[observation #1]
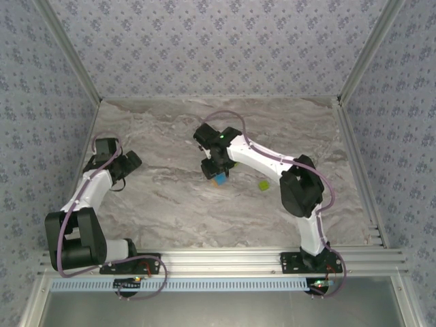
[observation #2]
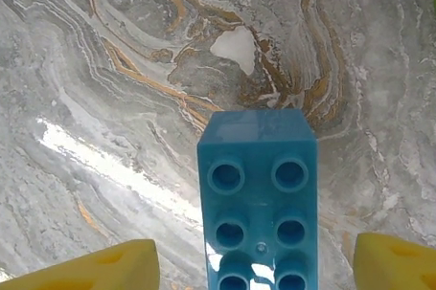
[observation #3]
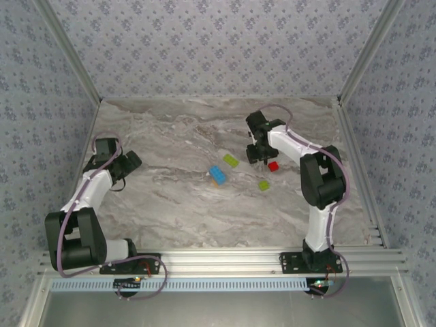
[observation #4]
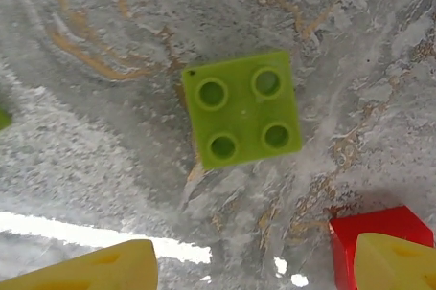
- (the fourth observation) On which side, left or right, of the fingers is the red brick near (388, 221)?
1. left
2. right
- 2.
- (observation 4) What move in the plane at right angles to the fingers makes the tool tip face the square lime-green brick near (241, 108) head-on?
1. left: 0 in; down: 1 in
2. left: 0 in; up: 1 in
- 2.
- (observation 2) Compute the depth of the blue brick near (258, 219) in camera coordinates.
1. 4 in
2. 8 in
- 1.
